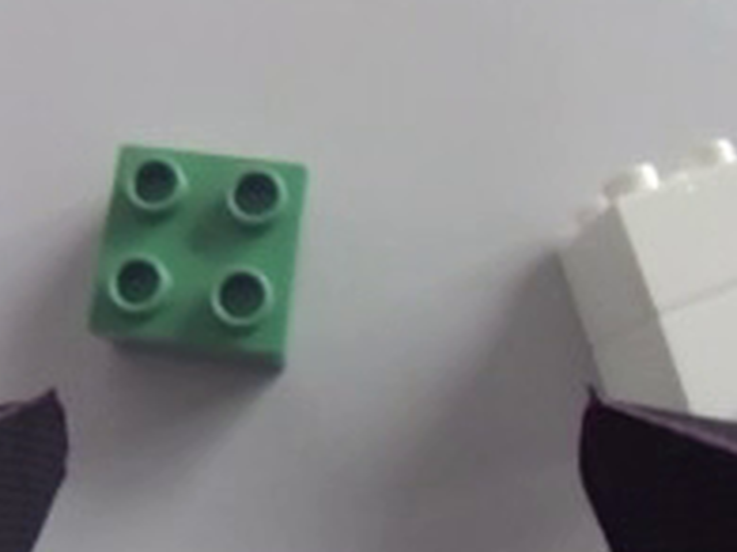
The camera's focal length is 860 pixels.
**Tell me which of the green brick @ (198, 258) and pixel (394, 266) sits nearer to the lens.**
the green brick @ (198, 258)

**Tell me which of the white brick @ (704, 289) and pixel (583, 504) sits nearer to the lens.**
the white brick @ (704, 289)

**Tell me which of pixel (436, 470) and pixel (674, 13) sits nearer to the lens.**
pixel (436, 470)

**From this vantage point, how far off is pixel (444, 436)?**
148 millimetres

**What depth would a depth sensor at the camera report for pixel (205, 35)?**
160 millimetres

